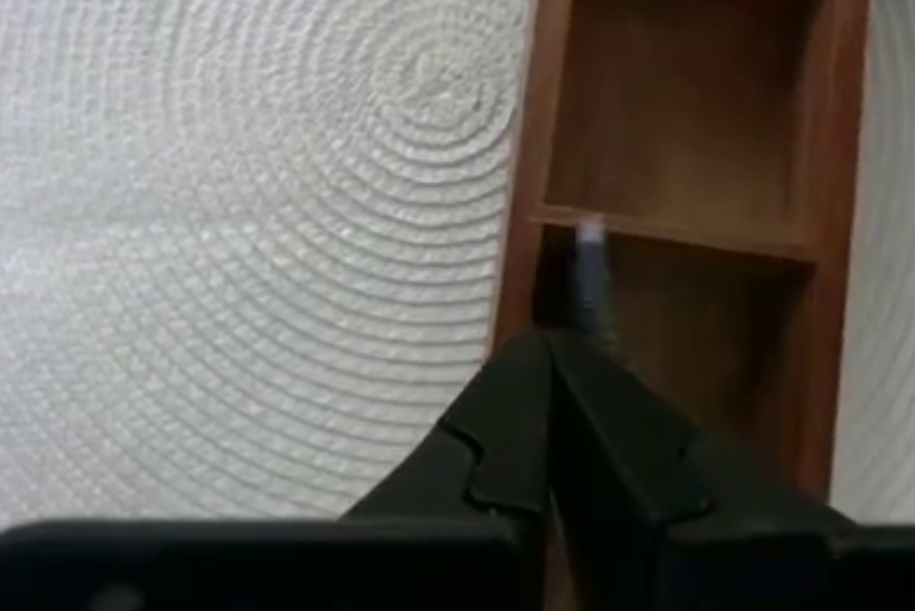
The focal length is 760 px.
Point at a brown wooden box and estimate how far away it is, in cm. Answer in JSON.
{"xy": [693, 99], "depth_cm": 21.5}
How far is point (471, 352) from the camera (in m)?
0.220
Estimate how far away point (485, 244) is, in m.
0.224
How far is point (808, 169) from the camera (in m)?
0.189
